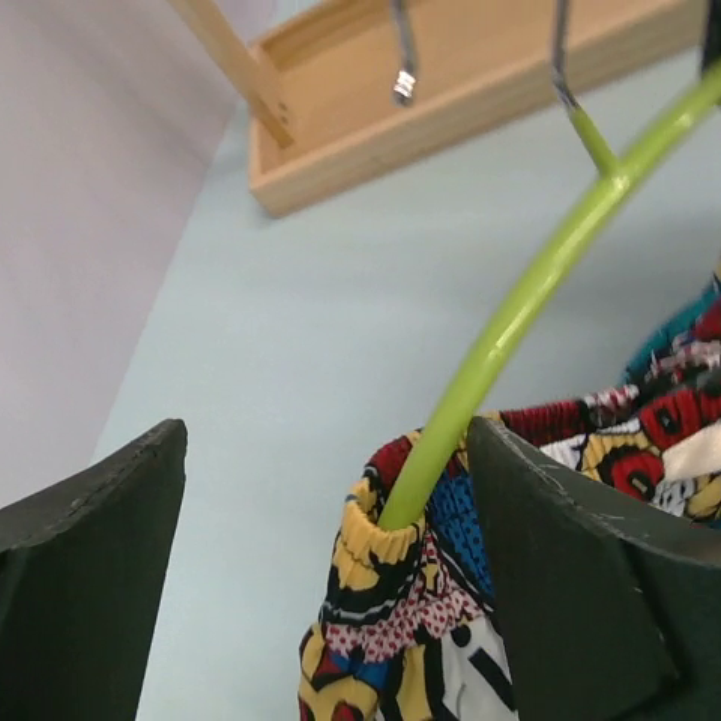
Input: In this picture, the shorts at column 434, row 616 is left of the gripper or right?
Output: It's right for the shorts at column 434, row 616.
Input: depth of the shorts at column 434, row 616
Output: About 6.9 in.
